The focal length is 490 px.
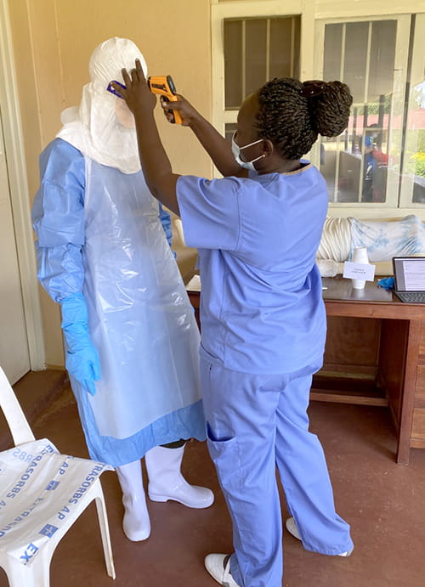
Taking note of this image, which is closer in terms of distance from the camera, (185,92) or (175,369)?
(175,369)

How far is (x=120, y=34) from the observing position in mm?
2480

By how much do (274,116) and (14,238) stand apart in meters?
1.88

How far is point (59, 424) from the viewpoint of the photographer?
96.7 inches

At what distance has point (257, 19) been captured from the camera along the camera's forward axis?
2.45 m

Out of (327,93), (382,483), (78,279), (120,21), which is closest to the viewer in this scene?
(327,93)

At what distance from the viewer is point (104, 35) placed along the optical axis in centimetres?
250

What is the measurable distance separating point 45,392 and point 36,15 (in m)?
1.89

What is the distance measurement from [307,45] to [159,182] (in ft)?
5.44

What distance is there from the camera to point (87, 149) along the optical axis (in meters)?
1.41

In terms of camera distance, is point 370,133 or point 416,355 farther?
point 370,133

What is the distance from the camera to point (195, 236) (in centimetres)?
115

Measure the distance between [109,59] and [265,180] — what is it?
1.88ft

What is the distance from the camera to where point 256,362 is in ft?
4.16

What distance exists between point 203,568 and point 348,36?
94.8 inches

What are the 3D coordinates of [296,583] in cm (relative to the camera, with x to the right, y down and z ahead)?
(26, 92, 156)

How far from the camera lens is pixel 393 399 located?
91.7 inches

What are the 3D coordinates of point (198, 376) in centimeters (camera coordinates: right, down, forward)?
(-5, 29, 172)

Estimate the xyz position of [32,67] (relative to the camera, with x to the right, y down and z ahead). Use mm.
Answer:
(-869, -1093, 2385)

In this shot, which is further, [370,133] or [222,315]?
[370,133]

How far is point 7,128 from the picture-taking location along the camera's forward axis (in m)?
2.43

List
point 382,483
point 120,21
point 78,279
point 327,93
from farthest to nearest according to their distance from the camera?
point 120,21, point 382,483, point 78,279, point 327,93

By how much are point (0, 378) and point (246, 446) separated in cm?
73
